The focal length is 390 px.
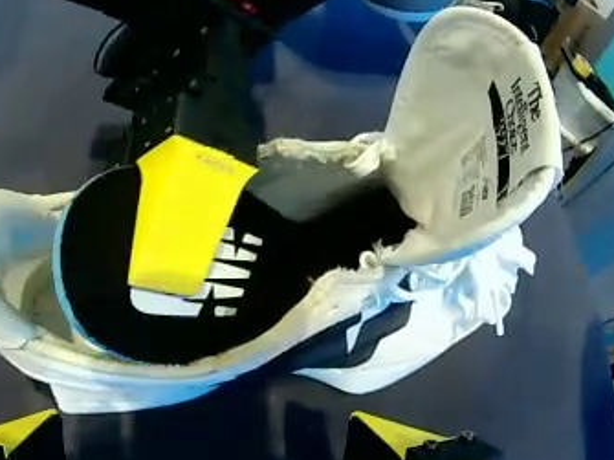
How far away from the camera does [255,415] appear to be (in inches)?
7.16

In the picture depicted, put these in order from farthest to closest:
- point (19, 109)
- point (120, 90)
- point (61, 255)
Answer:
1. point (19, 109)
2. point (120, 90)
3. point (61, 255)

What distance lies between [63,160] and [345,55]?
266 millimetres

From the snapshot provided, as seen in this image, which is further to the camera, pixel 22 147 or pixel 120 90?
pixel 22 147

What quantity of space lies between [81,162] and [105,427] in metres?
0.171

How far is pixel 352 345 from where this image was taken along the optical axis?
0.153 metres

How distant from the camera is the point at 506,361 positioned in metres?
0.238

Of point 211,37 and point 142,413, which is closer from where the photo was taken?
point 211,37

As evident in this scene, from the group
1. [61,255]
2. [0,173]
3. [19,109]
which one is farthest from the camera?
[19,109]

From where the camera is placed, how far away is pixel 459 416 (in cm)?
21.0

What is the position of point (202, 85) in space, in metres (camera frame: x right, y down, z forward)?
(-0.027, -0.042, 0.102)

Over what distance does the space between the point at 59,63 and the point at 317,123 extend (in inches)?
8.96

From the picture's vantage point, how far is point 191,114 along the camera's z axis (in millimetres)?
97

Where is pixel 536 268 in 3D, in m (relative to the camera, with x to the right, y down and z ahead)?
(0.197, 0.025, 0.285)

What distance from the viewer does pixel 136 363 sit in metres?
0.104

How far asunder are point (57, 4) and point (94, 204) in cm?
38.2

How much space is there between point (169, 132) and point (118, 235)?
0.036 m

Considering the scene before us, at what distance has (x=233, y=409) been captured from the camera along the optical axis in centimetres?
18.0

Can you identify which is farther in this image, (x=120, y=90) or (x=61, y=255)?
(x=120, y=90)

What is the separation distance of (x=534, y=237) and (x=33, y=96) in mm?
435

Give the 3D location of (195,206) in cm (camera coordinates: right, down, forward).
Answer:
(-2.9, -0.6, 9.8)

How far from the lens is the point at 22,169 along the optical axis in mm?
211

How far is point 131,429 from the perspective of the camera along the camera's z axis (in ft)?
0.526
